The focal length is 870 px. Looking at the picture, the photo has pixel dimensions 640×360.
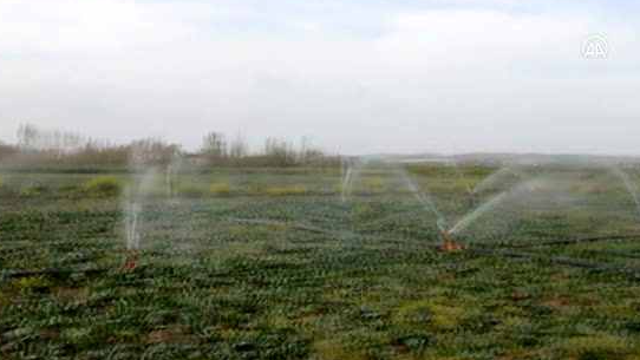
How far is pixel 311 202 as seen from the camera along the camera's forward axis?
26409 mm

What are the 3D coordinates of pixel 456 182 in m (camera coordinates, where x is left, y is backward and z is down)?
(-6.43, -41.01, 0.11)

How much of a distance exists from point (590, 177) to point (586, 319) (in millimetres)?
40623

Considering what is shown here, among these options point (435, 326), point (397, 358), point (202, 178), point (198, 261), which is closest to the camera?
point (397, 358)

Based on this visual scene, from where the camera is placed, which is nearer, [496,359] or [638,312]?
[496,359]

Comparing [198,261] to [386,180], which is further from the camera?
[386,180]

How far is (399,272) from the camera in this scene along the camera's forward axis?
1101 centimetres

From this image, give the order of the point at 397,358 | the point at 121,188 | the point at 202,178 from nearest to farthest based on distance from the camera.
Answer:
the point at 397,358
the point at 121,188
the point at 202,178

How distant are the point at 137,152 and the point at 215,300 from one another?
21662mm

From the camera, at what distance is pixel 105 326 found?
7612 millimetres

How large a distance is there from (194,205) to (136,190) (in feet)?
23.5

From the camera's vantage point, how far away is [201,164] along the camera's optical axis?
39365 mm

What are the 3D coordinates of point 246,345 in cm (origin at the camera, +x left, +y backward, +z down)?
(58, -690, 131)

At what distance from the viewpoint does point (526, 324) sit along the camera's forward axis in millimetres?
7819

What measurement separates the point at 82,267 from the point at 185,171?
2906 centimetres

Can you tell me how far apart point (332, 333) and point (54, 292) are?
3.77 metres

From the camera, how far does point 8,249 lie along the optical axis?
13.3m

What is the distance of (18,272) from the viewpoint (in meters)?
10.7

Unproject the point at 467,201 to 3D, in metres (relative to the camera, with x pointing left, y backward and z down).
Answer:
(-4.74, -28.03, 0.69)

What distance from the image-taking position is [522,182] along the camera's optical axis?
41774mm

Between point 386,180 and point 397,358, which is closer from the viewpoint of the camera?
point 397,358

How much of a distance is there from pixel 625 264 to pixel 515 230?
5562 millimetres

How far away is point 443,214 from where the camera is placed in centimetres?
2222
